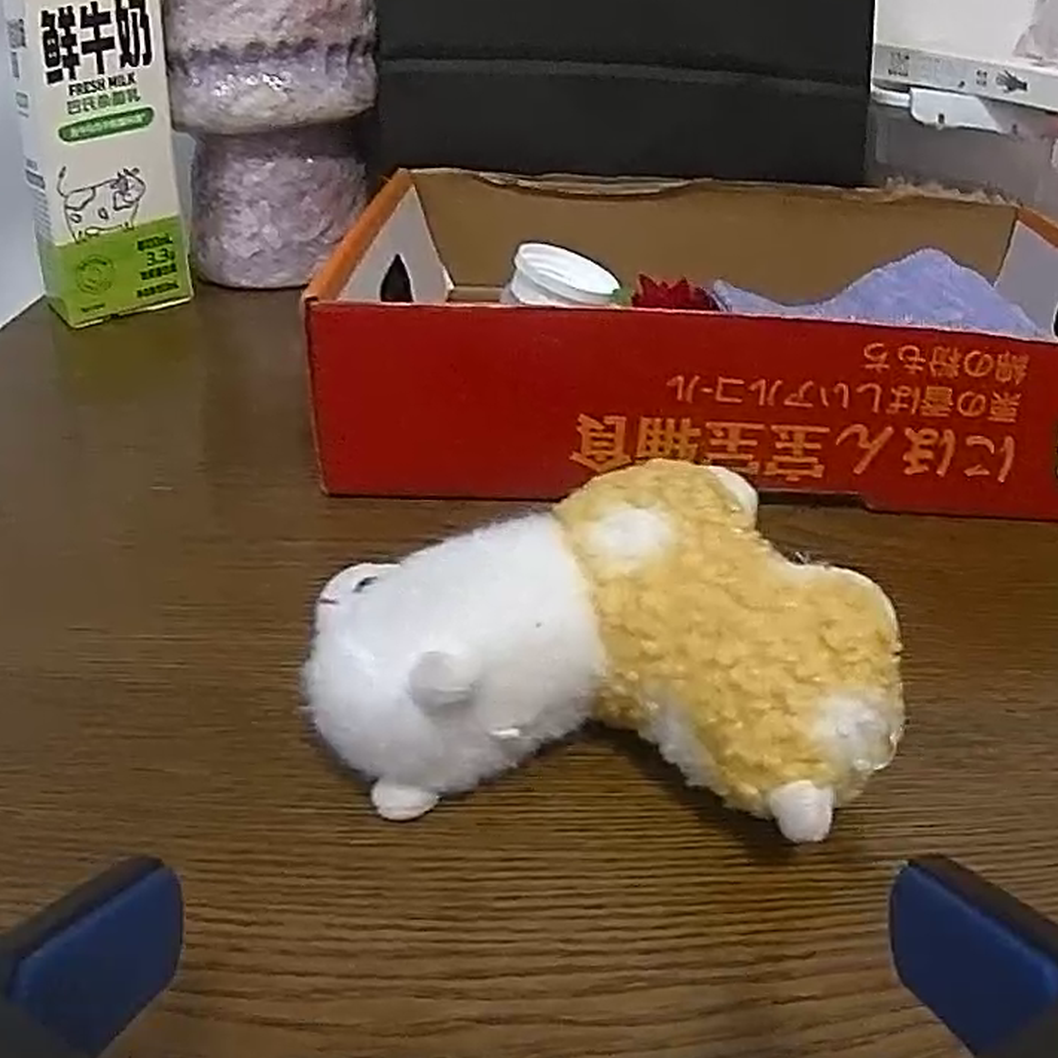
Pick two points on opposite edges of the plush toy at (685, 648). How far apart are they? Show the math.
Actual span ≈ 12.7 cm
Edges: (313, 628), (897, 660)
Apparent span = √((897 − 313)² + (660 − 628)²) = 585 px
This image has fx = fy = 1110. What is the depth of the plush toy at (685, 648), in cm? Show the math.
Depth = focal length × actual span ÷ apparent span = 1110 × 12.7 ÷ 585 = 24.1 cm
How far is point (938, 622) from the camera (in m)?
0.316
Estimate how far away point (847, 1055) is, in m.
0.192
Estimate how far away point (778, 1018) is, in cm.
20.0
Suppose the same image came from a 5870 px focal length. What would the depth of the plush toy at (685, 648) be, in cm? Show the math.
Depth = focal length × actual span ÷ apparent span = 5870 × 12.7 ÷ 585 = 127.4 cm
